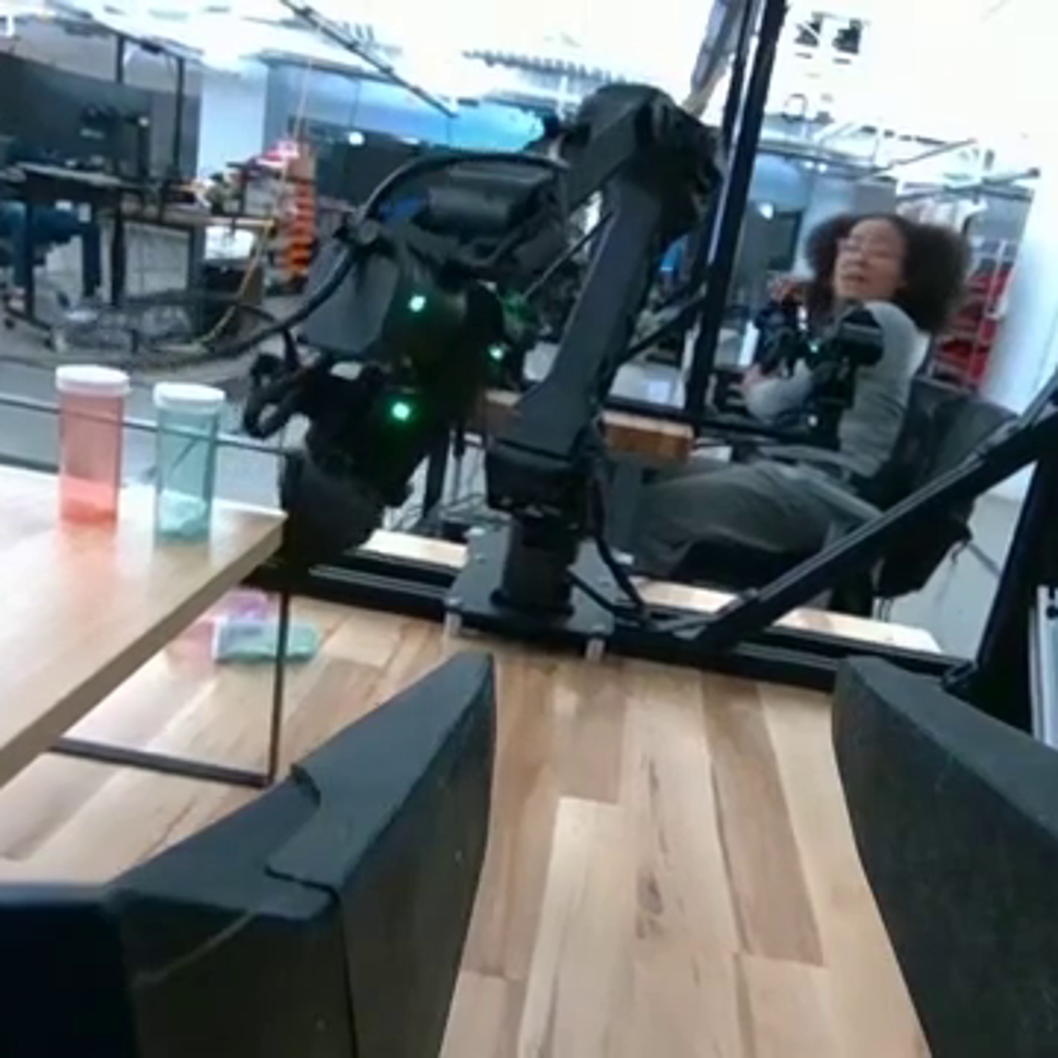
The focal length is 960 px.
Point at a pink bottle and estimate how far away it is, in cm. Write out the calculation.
Position in the image: (92, 386)
Opposite edges: (92, 365), (92, 521)
Span in the image = 521 - 365 = 156 px
Physical span ≈ 6.6 cm
Distance from the camera = focal length · physical span / span in the image = 960 · 6.6 / 156 = 40.6 cm
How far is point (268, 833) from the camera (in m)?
0.065
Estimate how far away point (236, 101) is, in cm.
465.0
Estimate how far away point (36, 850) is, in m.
0.424
